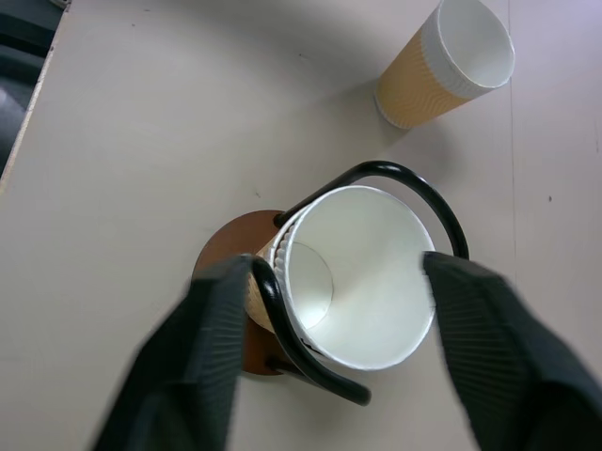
Relative to the surface at (417, 183), the surface at (372, 282) is further back by 48 millimeters.
Measured from the camera, the closer of the surface at (469, 281) and the surface at (230, 192) is the surface at (469, 281).
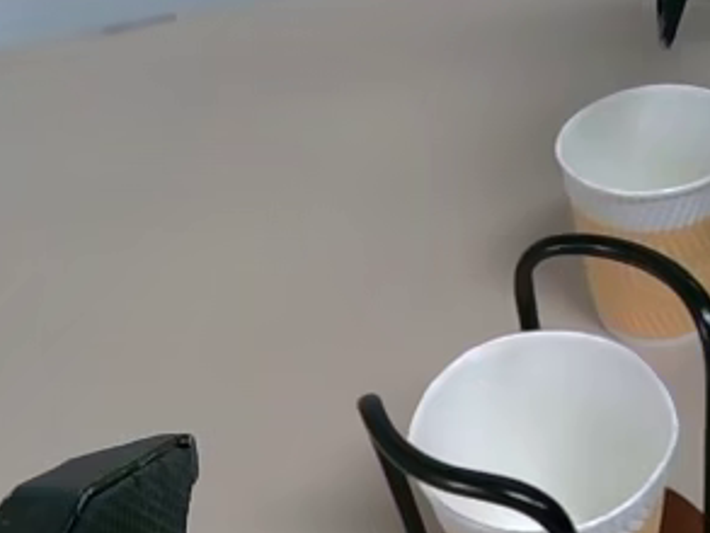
Relative to the surface at (476, 524), the surface at (677, 165) is further back by 152 millimeters.
Measured from the camera, the closer of the surface at (241, 362) and the surface at (691, 306) is the surface at (691, 306).
